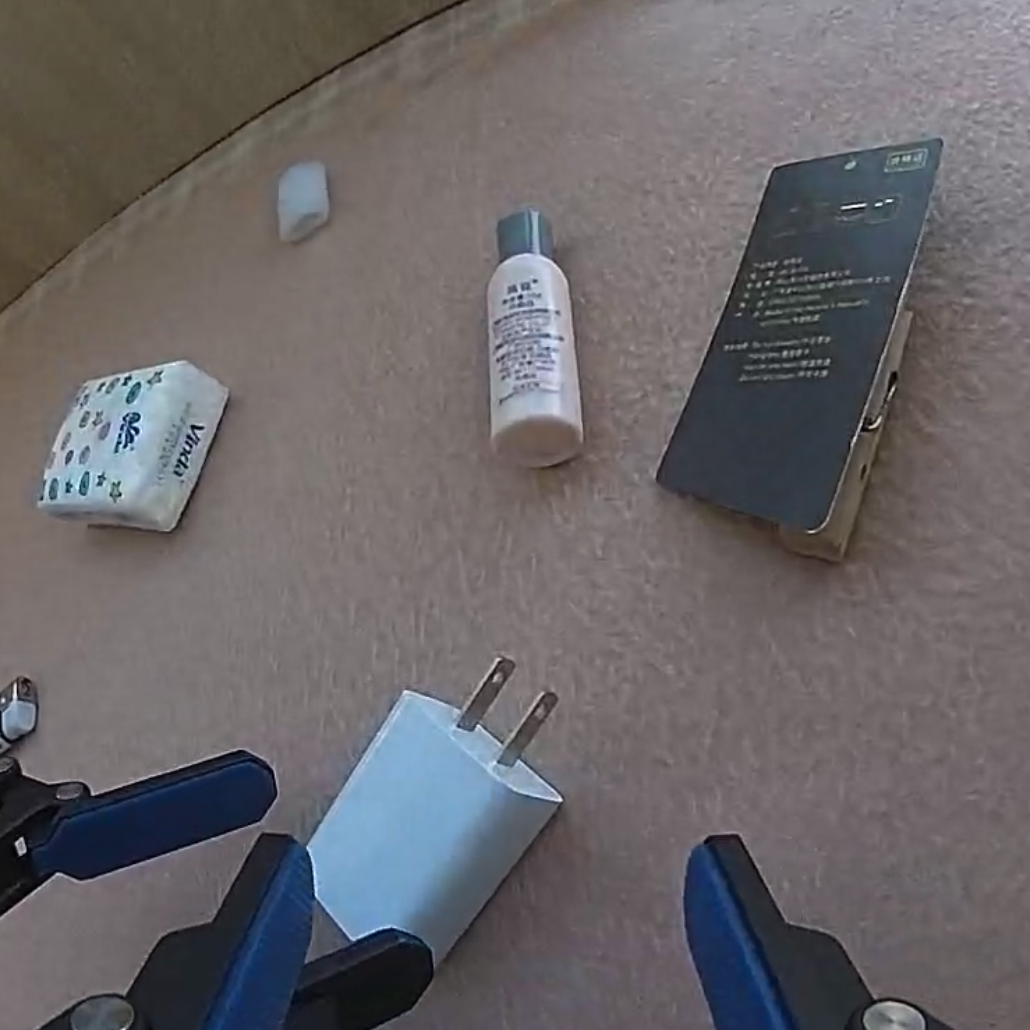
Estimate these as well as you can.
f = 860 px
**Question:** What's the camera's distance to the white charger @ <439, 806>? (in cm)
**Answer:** approx. 15.9 centimeters

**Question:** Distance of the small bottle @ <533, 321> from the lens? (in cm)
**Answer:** approx. 18.9 centimeters

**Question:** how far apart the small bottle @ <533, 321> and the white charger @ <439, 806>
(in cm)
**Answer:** approx. 11.0 centimeters

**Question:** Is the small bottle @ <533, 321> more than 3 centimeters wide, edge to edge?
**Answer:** no

